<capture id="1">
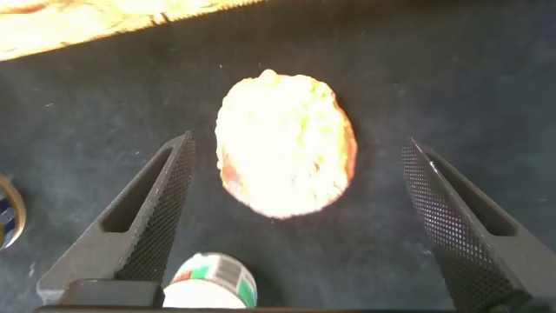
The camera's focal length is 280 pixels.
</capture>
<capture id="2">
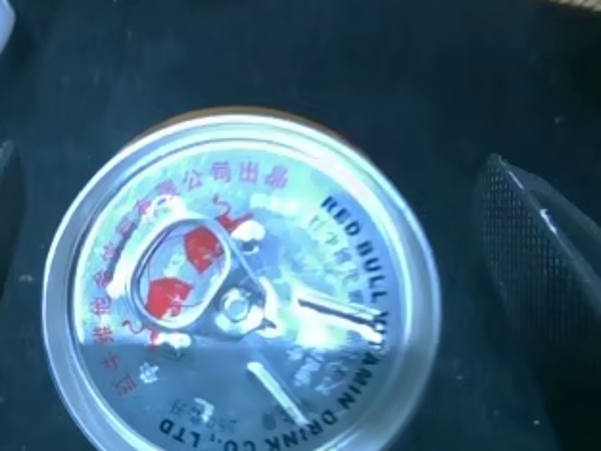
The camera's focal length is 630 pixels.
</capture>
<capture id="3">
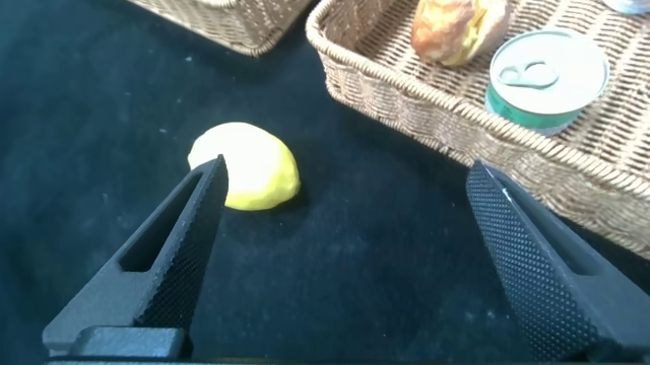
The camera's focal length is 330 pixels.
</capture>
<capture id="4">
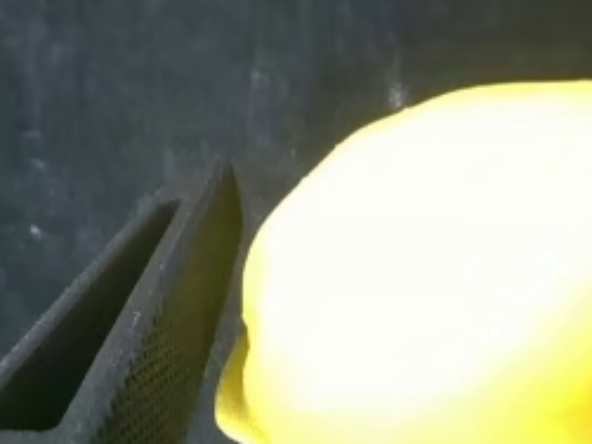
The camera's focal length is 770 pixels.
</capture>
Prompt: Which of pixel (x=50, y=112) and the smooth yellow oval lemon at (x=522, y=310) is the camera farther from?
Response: pixel (x=50, y=112)

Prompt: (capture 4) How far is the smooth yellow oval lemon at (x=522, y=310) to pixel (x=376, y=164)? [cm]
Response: 2.9

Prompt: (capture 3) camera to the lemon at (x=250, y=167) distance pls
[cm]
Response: 23.4

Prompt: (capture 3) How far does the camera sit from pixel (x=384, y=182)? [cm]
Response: 25.9

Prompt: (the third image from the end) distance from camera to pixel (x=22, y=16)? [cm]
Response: 16.9

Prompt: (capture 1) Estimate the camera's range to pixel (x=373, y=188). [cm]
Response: 18.0

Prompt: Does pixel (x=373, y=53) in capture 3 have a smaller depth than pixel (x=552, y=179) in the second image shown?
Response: Nope

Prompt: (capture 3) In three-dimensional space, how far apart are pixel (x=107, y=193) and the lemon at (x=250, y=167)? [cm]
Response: 18.9

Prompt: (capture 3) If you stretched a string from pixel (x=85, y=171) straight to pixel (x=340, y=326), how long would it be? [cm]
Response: 30.9

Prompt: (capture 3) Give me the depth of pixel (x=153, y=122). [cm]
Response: 34.8

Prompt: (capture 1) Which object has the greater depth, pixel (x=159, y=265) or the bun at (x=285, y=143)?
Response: bun at (x=285, y=143)

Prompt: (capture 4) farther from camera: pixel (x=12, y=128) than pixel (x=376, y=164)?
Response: Yep

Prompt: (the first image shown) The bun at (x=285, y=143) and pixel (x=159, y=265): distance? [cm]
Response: 6.8

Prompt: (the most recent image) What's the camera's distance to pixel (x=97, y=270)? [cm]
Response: 10.7

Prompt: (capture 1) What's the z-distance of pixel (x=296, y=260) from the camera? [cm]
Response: 19.5

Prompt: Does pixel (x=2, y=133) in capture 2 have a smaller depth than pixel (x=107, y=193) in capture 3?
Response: Yep

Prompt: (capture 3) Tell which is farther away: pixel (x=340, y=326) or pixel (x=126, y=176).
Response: pixel (x=126, y=176)

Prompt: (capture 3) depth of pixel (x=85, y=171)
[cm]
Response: 34.7

